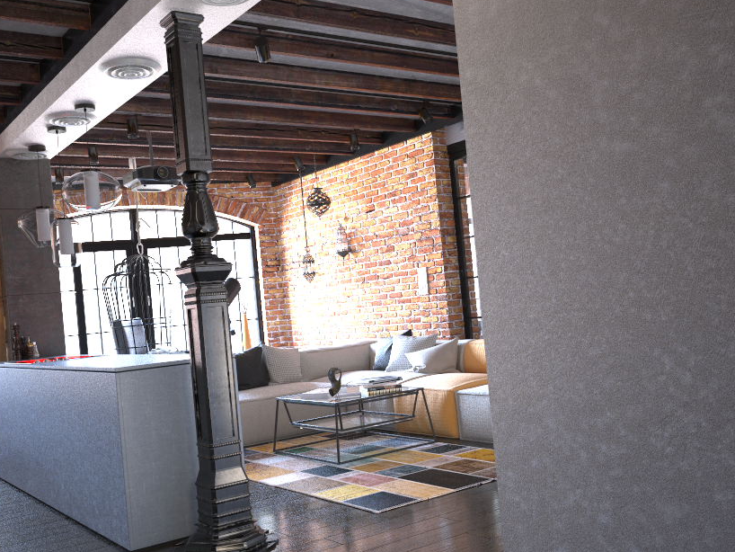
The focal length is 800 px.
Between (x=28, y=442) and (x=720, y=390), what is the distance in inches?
177

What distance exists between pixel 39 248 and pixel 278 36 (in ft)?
9.04

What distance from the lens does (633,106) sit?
163 cm

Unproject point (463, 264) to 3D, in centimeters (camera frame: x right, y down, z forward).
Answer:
(90, -10, 750)

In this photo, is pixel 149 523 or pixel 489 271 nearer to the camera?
pixel 489 271

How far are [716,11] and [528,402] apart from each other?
916 mm

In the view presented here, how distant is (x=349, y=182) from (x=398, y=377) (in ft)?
11.4

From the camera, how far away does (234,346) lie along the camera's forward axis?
153ft

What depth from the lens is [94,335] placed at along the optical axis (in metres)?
44.8

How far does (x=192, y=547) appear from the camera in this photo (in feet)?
11.2

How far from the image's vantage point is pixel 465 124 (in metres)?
2.01

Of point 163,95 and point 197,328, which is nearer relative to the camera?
point 197,328

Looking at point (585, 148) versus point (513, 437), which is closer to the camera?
point (585, 148)

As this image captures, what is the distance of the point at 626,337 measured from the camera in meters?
1.66

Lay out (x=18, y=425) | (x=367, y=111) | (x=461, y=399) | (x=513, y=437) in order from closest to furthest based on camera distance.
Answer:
(x=513, y=437) < (x=18, y=425) < (x=461, y=399) < (x=367, y=111)

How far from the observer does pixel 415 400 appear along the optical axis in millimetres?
5578

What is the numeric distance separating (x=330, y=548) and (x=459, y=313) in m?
4.33

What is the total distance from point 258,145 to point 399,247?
5.58 feet

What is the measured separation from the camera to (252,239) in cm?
992

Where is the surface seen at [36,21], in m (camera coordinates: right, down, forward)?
(-1.68, -1.29, 4.03)

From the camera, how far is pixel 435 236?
7.50m

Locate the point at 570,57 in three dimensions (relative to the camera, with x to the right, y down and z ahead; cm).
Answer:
(44, -47, 175)

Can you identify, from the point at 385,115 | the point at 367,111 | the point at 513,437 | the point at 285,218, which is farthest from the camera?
the point at 285,218
